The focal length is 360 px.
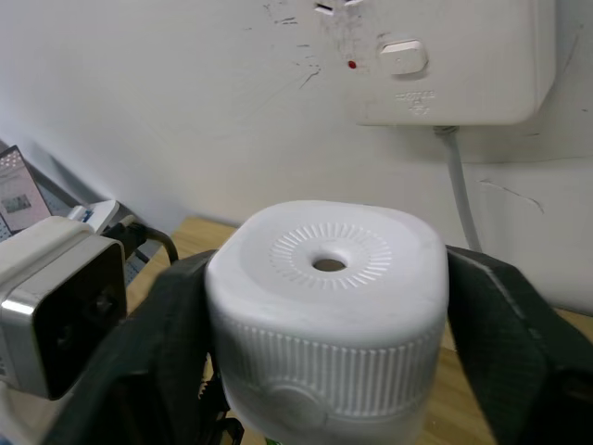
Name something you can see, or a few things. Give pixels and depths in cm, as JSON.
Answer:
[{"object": "white mosquito repellent heater", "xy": [326, 319], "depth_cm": 6.9}]

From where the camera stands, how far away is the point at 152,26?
27.6cm

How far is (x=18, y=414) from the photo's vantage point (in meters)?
0.119

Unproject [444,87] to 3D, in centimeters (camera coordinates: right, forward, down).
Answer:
(5.7, 13.9, -5.2)

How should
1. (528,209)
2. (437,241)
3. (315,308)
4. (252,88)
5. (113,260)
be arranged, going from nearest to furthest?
(315,308)
(437,241)
(113,260)
(528,209)
(252,88)

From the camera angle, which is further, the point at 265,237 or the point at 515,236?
the point at 515,236

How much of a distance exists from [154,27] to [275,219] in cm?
24.7

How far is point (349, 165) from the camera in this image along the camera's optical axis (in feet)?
0.862

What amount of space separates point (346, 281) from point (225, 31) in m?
0.209

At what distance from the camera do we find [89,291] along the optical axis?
118 mm

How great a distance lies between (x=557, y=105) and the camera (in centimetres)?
15.2

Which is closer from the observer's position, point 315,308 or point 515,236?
point 315,308

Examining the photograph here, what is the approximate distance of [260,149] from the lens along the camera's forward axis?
0.317 metres

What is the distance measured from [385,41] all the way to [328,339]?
11.8 centimetres

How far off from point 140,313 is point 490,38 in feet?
0.430

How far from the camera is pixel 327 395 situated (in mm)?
72

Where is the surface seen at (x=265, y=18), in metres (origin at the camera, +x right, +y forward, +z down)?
(-0.019, 0.201, -0.115)

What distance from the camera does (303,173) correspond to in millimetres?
307
